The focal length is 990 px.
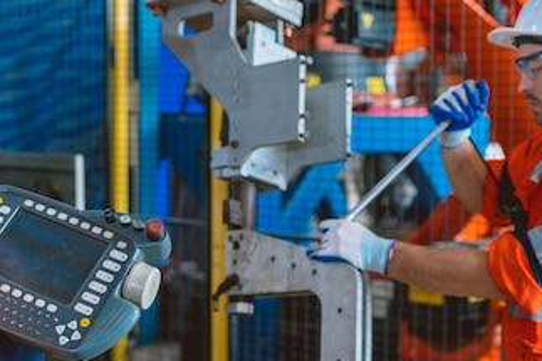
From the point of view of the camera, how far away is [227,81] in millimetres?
3011

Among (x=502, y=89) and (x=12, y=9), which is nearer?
(x=502, y=89)

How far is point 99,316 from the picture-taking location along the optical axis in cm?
191

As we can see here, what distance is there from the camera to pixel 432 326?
5080 millimetres

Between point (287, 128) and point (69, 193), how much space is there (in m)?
2.42

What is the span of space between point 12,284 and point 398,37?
3148 millimetres

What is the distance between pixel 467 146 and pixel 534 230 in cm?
65

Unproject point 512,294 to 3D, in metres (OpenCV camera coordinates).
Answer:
(0.66, 0.31, 2.79)

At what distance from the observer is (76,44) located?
642cm

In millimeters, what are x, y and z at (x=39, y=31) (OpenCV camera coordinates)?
(-1569, -1015, 6622)

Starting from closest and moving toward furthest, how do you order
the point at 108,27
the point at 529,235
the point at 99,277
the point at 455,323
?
1. the point at 99,277
2. the point at 529,235
3. the point at 455,323
4. the point at 108,27

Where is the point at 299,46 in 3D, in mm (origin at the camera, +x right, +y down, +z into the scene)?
(156, -745, 5545)

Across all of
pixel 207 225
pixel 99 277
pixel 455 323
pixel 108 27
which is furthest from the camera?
pixel 108 27

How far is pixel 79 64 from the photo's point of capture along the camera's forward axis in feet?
21.0

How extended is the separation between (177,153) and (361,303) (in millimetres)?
4054

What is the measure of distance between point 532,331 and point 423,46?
2.26 metres

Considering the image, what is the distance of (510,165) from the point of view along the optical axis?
10.9ft

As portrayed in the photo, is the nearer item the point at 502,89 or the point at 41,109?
the point at 502,89

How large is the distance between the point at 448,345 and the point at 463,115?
2001 millimetres

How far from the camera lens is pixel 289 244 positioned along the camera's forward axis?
9.98 ft

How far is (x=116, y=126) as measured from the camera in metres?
5.98

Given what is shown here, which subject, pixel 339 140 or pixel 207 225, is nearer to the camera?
pixel 339 140

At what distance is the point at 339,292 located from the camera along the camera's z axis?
2862 mm
